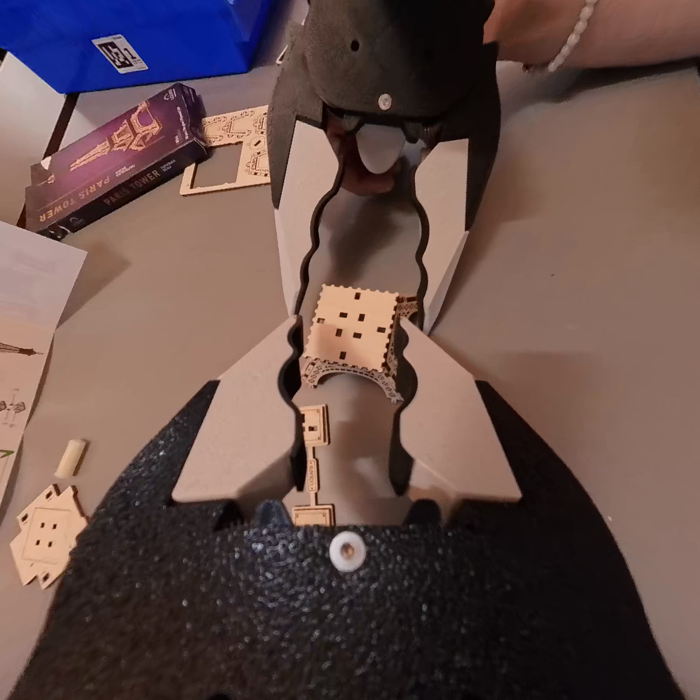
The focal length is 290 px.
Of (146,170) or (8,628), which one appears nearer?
(8,628)

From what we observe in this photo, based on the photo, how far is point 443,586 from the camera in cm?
4.6

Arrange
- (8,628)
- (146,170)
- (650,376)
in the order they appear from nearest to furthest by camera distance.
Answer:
1. (650,376)
2. (8,628)
3. (146,170)

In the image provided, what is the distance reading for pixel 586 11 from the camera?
0.167 meters

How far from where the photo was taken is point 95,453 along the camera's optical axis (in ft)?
0.711

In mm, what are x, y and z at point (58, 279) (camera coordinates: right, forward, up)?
(-233, 235, 56)

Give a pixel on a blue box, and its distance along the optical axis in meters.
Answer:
(132, 34), 0.279 meters

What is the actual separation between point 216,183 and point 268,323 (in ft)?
0.498

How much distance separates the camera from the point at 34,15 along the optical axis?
275 mm

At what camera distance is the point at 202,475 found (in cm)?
6.6

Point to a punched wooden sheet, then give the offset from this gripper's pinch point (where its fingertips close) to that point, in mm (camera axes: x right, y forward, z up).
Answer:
(227, 151), offset (-114, 121, 170)

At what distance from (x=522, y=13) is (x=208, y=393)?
0.845 ft

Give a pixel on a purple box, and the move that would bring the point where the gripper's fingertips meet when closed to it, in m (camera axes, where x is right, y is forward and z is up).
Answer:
(113, 163), offset (-0.222, 0.123, 0.161)

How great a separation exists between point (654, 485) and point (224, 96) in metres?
0.453

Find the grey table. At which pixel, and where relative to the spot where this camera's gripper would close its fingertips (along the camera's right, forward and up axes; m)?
(568, 303), offset (0.132, 0.024, 0.014)

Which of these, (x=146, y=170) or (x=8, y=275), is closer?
(x=8, y=275)

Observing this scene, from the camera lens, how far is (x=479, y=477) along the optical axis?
0.217 ft

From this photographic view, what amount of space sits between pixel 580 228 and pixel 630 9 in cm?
12.2

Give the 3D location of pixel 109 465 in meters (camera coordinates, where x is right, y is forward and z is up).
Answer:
(-0.174, 0.212, -0.083)

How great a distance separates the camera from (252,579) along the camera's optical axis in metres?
0.047

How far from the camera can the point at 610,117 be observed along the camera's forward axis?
20.3 cm
